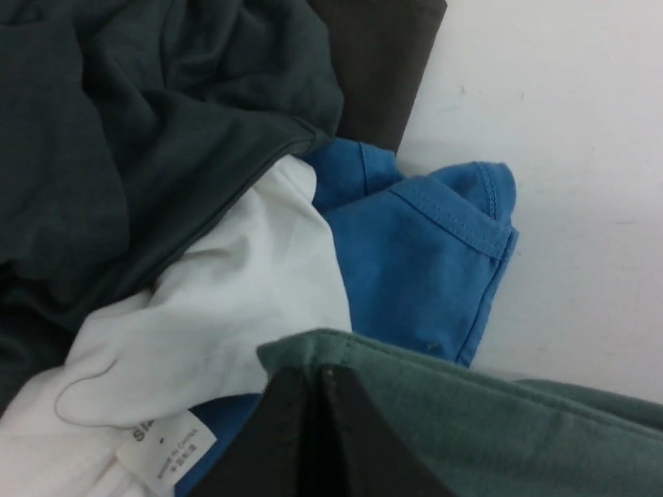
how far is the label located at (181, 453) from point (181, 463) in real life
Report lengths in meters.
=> My estimate is 0.003 m.
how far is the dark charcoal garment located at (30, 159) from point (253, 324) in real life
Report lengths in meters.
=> My estimate is 0.082 m.
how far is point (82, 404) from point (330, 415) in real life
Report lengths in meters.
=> My estimate is 0.096 m.
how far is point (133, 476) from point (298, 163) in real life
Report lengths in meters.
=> My estimate is 0.115 m.
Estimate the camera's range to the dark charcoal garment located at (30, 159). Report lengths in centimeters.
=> Depth: 17.9 cm.
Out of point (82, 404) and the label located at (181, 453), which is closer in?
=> Point (82, 404) sits closer.
